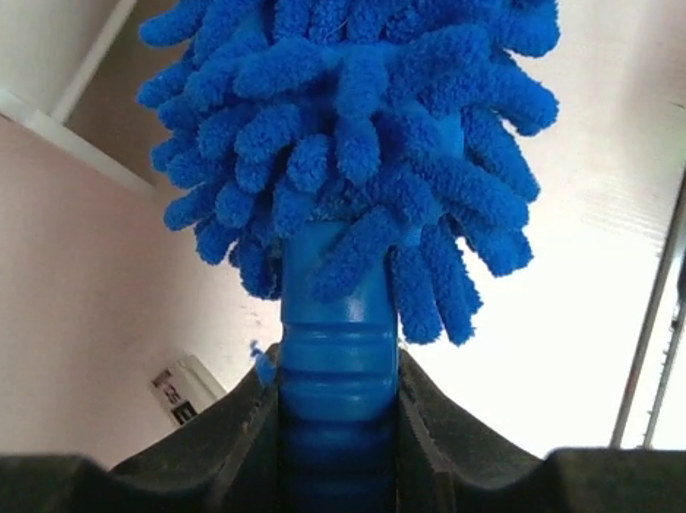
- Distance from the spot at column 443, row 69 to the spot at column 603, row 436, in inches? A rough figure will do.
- 13 inches
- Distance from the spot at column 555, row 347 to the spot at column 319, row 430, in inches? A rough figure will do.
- 11 inches
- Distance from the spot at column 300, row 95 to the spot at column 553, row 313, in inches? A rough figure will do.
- 12 inches
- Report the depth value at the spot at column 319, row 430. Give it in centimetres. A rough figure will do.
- 11 centimetres
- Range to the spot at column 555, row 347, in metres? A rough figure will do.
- 0.37 metres
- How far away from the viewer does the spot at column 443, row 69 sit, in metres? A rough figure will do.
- 0.10 metres
